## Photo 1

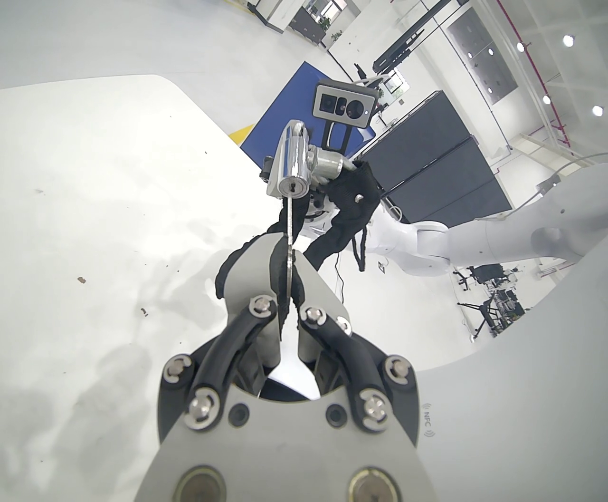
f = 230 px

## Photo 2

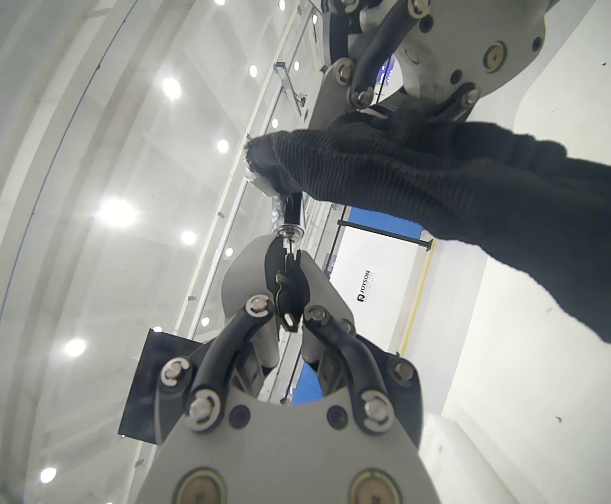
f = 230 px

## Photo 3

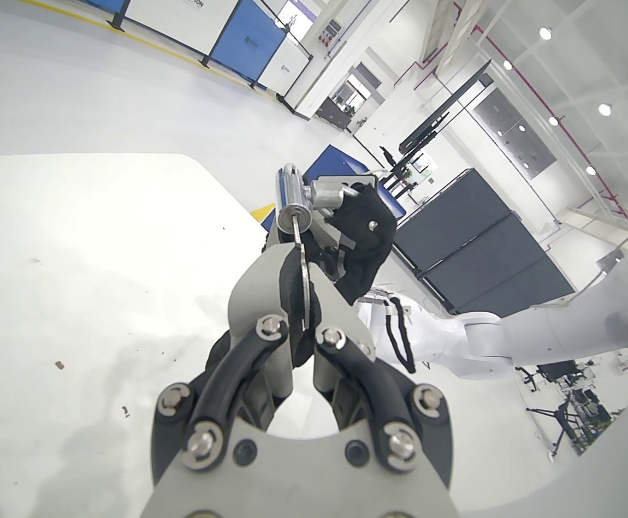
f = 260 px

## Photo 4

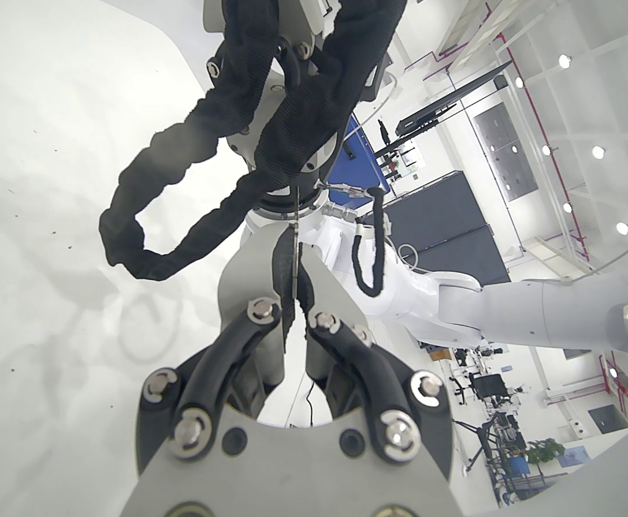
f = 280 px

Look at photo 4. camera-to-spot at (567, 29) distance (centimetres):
358.2
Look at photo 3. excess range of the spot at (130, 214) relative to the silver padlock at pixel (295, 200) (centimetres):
26.8
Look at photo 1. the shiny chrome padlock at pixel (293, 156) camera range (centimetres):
14.5
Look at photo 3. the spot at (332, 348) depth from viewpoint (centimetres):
8.4
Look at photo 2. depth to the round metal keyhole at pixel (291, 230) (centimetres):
13.0
